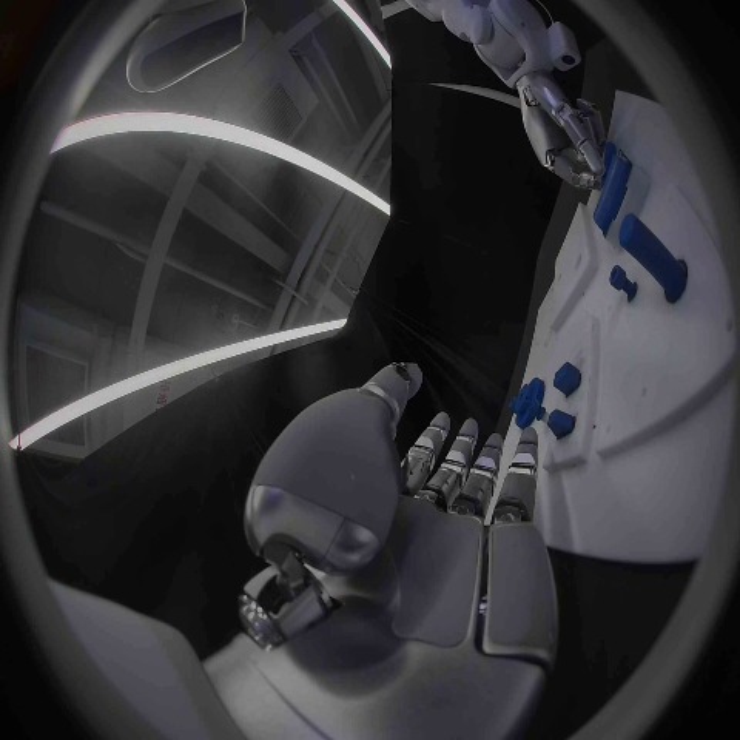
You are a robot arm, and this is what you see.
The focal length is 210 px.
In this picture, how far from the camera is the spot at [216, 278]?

Roughly 6.0 feet.

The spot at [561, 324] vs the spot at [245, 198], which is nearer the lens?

The spot at [561, 324].

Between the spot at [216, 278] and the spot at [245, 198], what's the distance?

Roughly 2.5 feet.

